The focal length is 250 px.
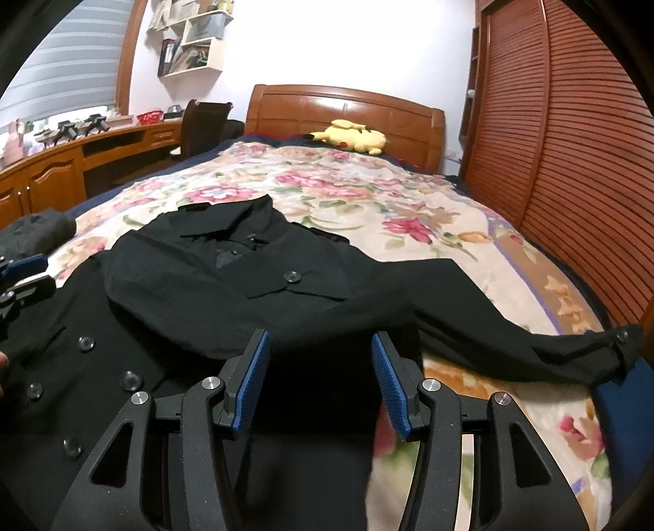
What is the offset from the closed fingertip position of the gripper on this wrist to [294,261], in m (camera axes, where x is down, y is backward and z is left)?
(-0.051, -0.246, 0.040)

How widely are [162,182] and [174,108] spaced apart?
1.590m

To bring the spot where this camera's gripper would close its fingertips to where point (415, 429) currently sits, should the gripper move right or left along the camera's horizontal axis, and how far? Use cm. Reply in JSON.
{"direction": "right", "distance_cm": 2.7}

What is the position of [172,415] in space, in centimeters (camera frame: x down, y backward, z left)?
(4.6, -6.0, 4.7)

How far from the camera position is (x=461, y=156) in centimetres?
163.4

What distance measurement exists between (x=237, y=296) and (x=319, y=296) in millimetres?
103

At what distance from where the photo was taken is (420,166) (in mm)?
1619

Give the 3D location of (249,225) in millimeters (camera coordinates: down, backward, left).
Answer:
(-87, -465, 136)

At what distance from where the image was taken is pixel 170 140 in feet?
4.689

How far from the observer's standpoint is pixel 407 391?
72 mm

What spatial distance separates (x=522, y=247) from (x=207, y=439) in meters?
0.686

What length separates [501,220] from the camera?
589 millimetres

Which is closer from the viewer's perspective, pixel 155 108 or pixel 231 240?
pixel 231 240

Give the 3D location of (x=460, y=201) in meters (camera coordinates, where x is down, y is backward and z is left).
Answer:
(-0.248, -0.773, -0.500)

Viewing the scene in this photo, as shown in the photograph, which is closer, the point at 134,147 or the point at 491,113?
the point at 491,113

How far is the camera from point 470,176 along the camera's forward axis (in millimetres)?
1270

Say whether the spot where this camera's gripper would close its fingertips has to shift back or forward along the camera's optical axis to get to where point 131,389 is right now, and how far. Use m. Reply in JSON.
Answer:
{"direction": "forward", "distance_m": 0.025}

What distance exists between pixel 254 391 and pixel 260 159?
4.318 feet

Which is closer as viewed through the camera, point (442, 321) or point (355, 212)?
point (442, 321)

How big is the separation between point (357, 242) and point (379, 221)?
14.7cm

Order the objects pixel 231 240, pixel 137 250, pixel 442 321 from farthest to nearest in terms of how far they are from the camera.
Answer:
1. pixel 231 240
2. pixel 137 250
3. pixel 442 321

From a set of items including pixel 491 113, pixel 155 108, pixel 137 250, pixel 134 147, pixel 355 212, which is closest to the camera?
pixel 137 250

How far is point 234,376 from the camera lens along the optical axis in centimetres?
8.0

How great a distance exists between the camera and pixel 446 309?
245mm

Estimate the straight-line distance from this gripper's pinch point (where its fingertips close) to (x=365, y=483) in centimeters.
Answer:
12.6

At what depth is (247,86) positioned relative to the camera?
159.1 cm

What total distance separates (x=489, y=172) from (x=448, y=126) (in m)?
0.790
